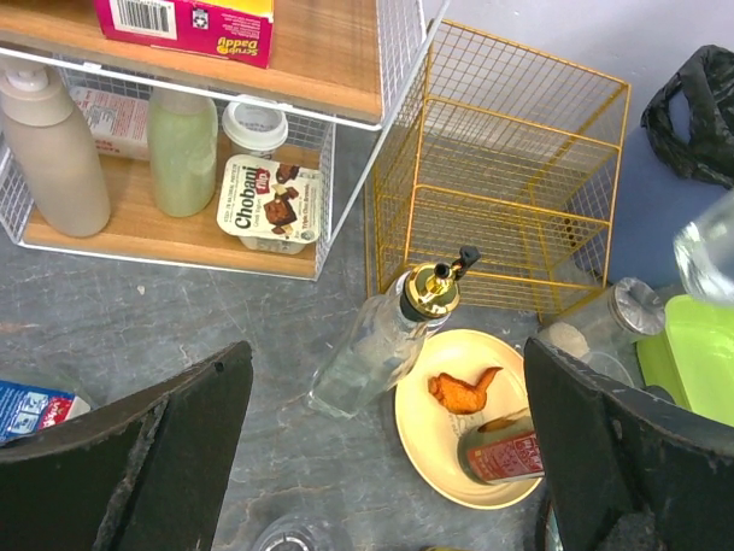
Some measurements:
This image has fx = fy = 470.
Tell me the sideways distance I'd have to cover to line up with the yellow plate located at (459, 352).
right by 3.3 in
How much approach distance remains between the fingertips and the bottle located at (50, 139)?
9.9 in
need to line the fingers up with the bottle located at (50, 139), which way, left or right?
left
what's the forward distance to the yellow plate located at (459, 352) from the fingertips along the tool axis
9.1 in
